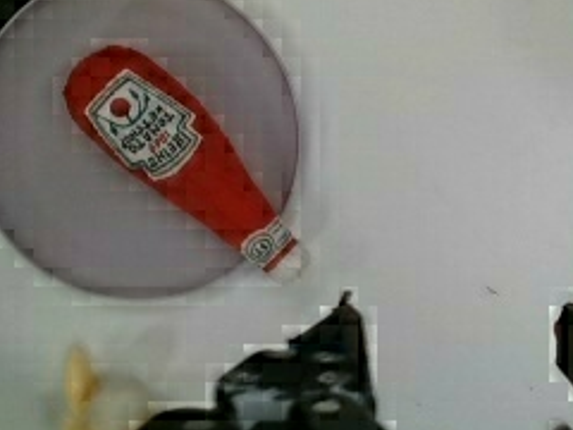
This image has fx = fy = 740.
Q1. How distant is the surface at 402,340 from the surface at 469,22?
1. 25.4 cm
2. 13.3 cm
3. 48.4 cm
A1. 1. 25.4 cm

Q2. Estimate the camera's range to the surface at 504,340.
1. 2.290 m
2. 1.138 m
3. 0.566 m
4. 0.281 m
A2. 3. 0.566 m

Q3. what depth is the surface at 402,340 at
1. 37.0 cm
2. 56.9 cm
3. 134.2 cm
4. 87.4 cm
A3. 2. 56.9 cm

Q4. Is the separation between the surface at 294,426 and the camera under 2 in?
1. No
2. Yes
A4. 1. No

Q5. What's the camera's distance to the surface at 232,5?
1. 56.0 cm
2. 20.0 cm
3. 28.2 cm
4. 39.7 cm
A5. 1. 56.0 cm

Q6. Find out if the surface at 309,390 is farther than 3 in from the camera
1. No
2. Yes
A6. 2. Yes

